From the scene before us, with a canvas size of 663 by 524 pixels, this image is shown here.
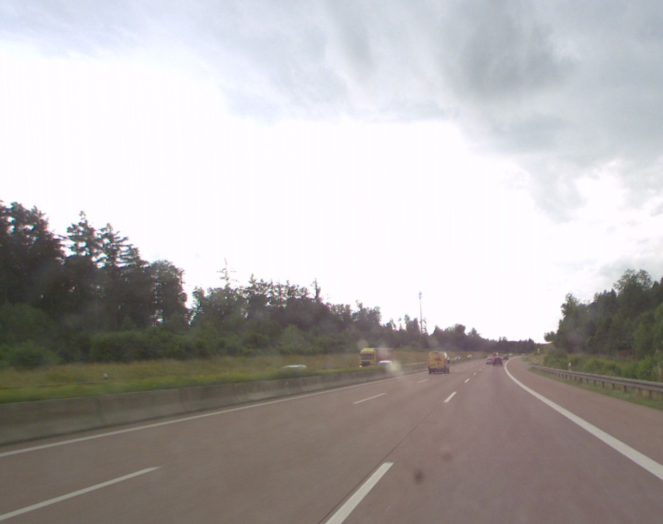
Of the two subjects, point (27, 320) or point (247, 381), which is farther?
point (27, 320)

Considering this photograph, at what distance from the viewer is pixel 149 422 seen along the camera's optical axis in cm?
1521

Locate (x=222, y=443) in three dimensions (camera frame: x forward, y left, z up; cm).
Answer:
(1035, 202, -348)

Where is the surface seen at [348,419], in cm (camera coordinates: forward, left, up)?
(1361, -46, -414)

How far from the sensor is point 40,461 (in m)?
9.51

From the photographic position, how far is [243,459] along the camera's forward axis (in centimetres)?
840

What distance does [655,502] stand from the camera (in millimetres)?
4246

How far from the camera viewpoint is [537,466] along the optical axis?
6.41 m

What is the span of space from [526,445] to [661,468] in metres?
2.67

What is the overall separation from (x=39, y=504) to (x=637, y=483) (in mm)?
6759

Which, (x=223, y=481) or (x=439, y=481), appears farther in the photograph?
(x=223, y=481)

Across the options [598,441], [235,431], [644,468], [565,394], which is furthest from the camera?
[565,394]

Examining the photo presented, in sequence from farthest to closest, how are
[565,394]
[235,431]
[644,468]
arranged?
[565,394] > [235,431] > [644,468]

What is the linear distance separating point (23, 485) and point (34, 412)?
5.82 metres

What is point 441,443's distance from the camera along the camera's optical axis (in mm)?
8853

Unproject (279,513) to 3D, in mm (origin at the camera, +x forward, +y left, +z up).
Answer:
(5146, 525, -2495)

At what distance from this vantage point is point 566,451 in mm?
7231

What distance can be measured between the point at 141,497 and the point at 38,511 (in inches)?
35.8

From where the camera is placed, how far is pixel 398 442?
9.22 metres

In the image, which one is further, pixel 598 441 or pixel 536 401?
pixel 536 401

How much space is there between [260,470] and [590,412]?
9.66m

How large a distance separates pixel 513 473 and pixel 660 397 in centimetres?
1151

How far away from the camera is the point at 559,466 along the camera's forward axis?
6.19 m
